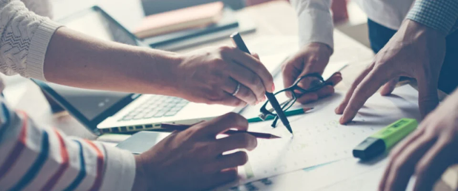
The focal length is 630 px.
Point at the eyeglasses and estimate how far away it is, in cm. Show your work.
Location: (294, 93)
Endpoints: (259, 117), (321, 76)
Span in pixels = √((321 - 259)² + (117 - 76)²) = 74 px
Real span ≈ 10.6 cm
Distance = focal length · real span / span in pixels = 630 · 10.6 / 74 = 90.2 cm
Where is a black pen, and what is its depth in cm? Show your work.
Location: (268, 95)
Endpoints: (234, 33), (291, 133)
Span in pixels = √((291 - 234)² + (133 - 33)²) = 115 px
Real span ≈ 14.8 cm
Distance = focal length · real span / span in pixels = 630 · 14.8 / 115 = 81.1 cm
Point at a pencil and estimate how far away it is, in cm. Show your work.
Location: (226, 132)
Endpoints: (161, 125), (280, 137)
Span in pixels = √((280 - 161)² + (137 - 125)²) = 120 px
Real span ≈ 15.0 cm
Distance = focal length · real span / span in pixels = 630 · 15.0 / 120 = 78.8 cm
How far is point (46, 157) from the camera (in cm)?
63.8
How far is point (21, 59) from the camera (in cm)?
83.6
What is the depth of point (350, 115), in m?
0.783
